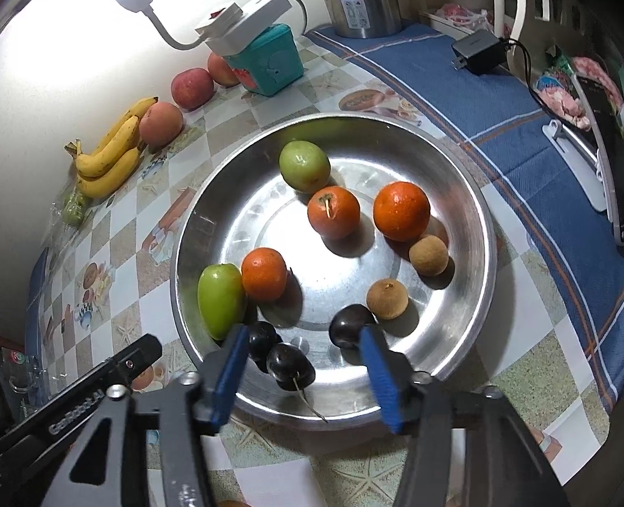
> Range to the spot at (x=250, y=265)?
16.2 centimeters
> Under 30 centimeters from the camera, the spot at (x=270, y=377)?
yes
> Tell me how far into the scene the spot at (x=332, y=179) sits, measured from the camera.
20.7 centimeters
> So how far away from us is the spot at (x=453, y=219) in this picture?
15.7 centimeters
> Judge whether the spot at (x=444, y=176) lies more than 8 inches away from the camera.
no
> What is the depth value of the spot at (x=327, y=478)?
12.3 centimeters
